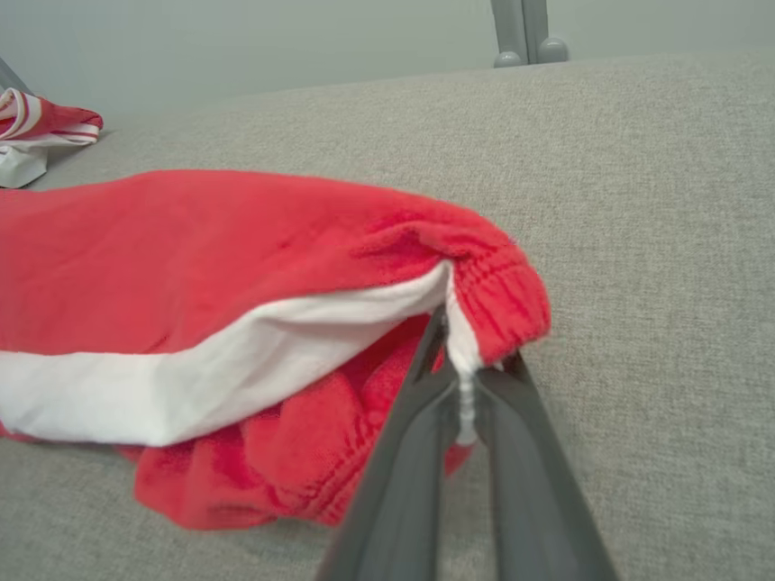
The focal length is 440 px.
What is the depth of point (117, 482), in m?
0.16
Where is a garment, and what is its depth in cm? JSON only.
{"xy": [171, 264], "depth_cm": 15.1}
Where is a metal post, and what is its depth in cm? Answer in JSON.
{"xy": [523, 11], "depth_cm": 54.8}
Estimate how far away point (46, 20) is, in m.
0.69
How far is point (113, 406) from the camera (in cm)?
14.0
